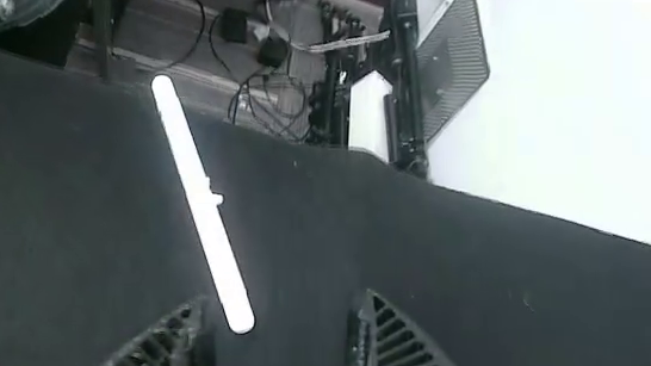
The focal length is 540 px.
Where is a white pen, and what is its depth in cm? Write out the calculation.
Location: (200, 209)
Opposite edges: (190, 208), (223, 197)
Size in the image = √((223 - 190)² + (208 - 197)²) = 35 px
Actual size ≈ 1.7 cm
Distance = focal length · actual size / size in the image = 540 · 1.7 / 35 = 26.2 cm
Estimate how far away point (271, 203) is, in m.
0.27
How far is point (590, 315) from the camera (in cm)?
28.6
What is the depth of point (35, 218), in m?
0.24
